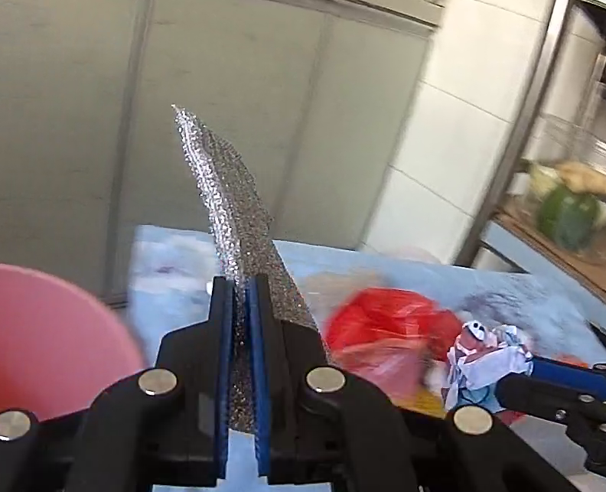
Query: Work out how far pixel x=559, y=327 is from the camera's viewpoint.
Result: It's roughly 19.7 inches from the lens.
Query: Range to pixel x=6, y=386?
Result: I'd say 13.9 inches.
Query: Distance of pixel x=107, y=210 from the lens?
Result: Pixel x=107, y=210 sits about 31.3 inches away.
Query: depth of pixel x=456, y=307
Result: Around 19.1 inches.
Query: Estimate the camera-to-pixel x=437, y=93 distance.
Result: Roughly 44.7 inches from the viewpoint.
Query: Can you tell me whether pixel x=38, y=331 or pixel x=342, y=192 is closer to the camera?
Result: Going with pixel x=38, y=331.
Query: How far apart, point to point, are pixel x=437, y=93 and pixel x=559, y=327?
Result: About 31.5 inches.
